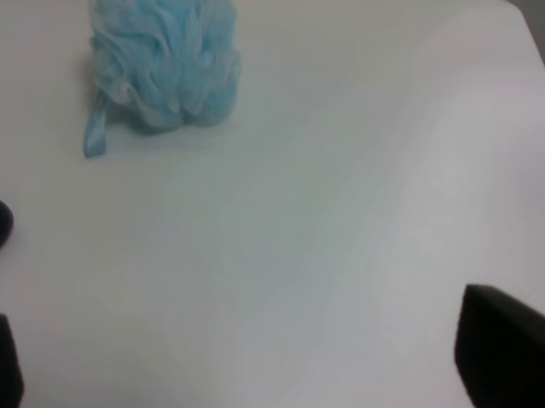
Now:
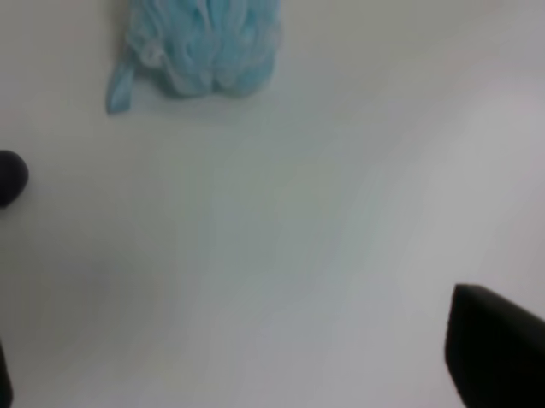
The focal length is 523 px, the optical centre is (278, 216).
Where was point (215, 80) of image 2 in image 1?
[182, 108]
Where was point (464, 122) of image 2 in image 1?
[425, 117]
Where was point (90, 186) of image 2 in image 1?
[74, 223]
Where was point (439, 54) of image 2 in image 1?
[389, 65]
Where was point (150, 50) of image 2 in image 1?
[117, 87]
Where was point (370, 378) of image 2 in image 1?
[381, 363]
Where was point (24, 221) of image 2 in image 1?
[12, 264]
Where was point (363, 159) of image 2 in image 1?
[335, 162]
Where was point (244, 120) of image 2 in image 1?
[217, 145]
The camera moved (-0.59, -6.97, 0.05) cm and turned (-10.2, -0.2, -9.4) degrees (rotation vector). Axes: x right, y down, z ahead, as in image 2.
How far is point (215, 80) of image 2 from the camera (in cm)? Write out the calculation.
Match in image 1: (182, 108)
Lens distortion: small
Without the rotation = (182, 108) rotated by (10.2, 0.2, 9.4) degrees = (206, -9)
Parallax in y = -9 - 80 = -89 px
Pixels from centre = -9 - 216 = -225 px
Depth = (focal length * move down - pixels from centre * move ahead) / parallax = (523 * (-6.97) - (-225) * 0.05) / (-89) = (-3645.31 - (-11.25)) / (-89) = -3634.06 / (-89) = 40.8 cm
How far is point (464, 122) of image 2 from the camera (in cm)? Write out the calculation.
Match in image 1: (425, 117)
Lens distortion: small
Without the rotation = (425, 117) rotated by (10.2, 0.2, 9.4) degrees = (457, 44)
Parallax in y = 44 - 122 = -78 px
Pixels from centre = 44 - 216 = -172 px
Depth = (focal length * move down - pixels from centre * move ahead) / parallax = (523 * (-6.97) - (-172) * 0.05) / (-78) = (-3645.31 - (-8.6)) / (-78) = -3636.71 / (-78) = 46.6 cm
